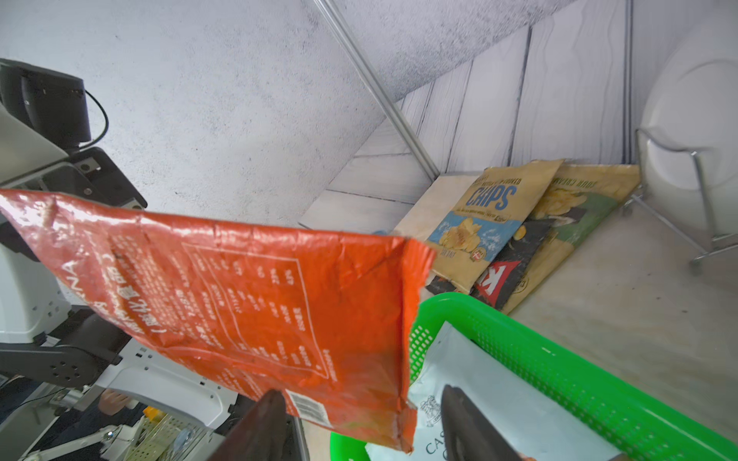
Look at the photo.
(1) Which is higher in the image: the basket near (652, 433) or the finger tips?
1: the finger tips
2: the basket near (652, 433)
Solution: 1
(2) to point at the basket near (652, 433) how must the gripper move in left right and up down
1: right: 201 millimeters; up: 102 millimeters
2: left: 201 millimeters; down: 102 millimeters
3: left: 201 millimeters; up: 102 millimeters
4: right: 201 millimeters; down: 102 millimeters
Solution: 4
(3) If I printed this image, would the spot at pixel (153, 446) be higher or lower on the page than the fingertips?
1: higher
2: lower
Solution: 2
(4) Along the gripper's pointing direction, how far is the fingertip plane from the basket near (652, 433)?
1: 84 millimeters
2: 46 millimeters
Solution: 2
